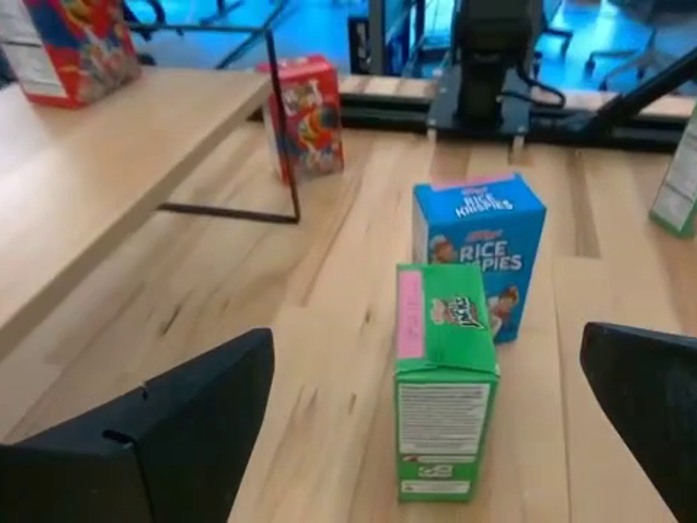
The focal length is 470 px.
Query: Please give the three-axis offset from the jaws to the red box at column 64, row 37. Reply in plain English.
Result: From the current fingertip position, the red box at column 64, row 37 is reached by moving 22.1 centimetres left, 9.3 centimetres up and 24.2 centimetres forward.
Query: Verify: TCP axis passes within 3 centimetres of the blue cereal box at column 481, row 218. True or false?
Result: False.
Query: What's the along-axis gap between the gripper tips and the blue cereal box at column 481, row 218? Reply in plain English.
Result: The blue cereal box at column 481, row 218 lies ahead of the gripper tips, along the gripper axis, by 17.0 centimetres.
